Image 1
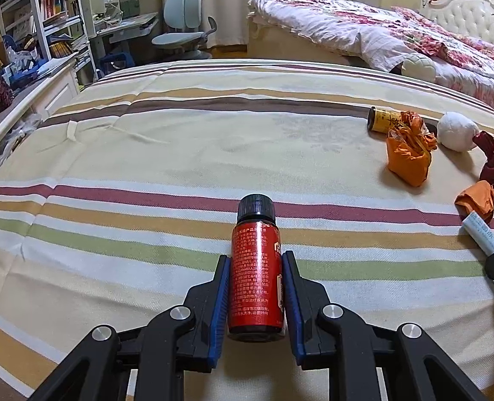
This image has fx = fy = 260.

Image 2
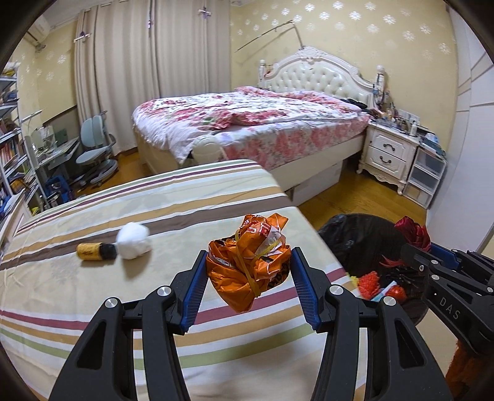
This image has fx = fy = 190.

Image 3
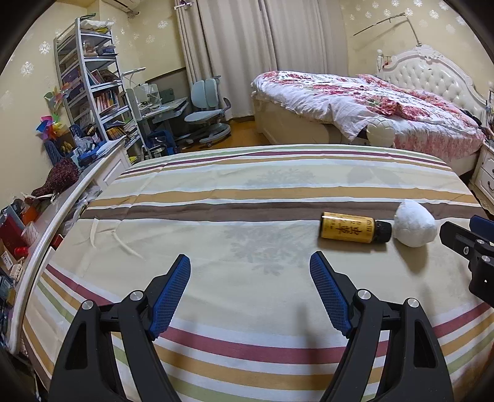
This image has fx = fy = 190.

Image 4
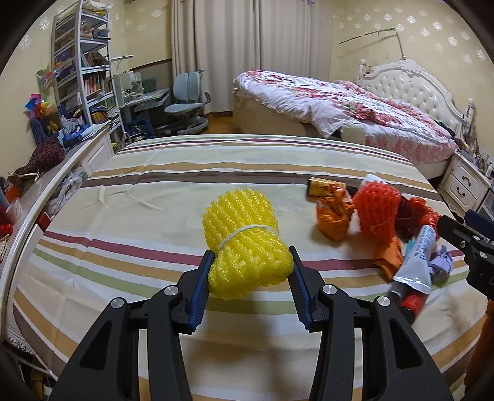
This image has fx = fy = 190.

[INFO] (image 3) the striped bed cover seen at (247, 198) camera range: 228 millimeters
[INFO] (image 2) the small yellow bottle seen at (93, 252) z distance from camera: 180 millimeters
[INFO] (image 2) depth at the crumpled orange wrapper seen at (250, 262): 99 millimeters
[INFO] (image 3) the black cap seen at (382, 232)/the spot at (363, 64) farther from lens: the spot at (363, 64)
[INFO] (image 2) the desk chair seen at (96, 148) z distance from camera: 1683 millimeters
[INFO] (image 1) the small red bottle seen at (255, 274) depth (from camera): 100 millimeters
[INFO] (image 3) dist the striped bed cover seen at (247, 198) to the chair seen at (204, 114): 2086 millimeters
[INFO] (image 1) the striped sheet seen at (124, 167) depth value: 196 millimeters
